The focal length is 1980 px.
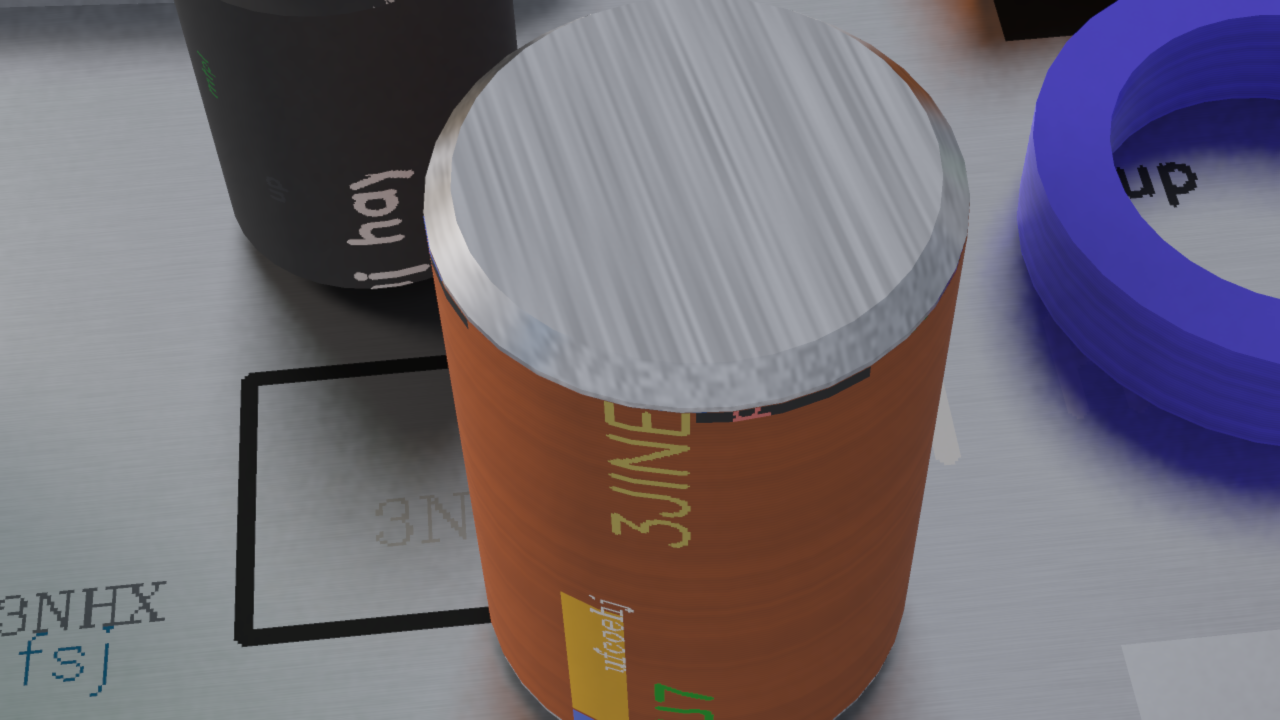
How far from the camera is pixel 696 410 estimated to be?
0.25m

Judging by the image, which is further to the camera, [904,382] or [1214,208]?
[1214,208]

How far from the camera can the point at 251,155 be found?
0.37 meters

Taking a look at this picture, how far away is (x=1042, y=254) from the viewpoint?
38.4 centimetres

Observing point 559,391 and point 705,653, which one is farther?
point 705,653

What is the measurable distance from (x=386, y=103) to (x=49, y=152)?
107 mm

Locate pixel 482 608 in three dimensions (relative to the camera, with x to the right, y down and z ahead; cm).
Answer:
(-2.8, 4.4, 35.2)

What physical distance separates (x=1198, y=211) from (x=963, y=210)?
0.513 feet

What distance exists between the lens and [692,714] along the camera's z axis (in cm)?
31.4

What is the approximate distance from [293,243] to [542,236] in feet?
0.44

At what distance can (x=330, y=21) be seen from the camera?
0.33 m

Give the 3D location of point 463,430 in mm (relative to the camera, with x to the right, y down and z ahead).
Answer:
(-26, 10, 292)

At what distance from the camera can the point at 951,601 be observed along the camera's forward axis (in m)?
0.35

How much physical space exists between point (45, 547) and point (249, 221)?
0.07 meters

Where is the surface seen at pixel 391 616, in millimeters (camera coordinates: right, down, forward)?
(-44, 45, 352)

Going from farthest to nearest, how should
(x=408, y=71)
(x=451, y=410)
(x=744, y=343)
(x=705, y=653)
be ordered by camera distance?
(x=451, y=410)
(x=408, y=71)
(x=705, y=653)
(x=744, y=343)

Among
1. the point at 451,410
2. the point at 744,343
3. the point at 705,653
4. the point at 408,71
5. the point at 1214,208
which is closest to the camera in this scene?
the point at 744,343

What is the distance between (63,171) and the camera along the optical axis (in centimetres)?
41.7

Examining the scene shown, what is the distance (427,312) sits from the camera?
39.3 cm

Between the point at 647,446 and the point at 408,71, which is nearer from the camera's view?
the point at 647,446

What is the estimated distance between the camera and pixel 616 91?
275mm

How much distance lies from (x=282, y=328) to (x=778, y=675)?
136 millimetres

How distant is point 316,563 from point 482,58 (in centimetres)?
9.6
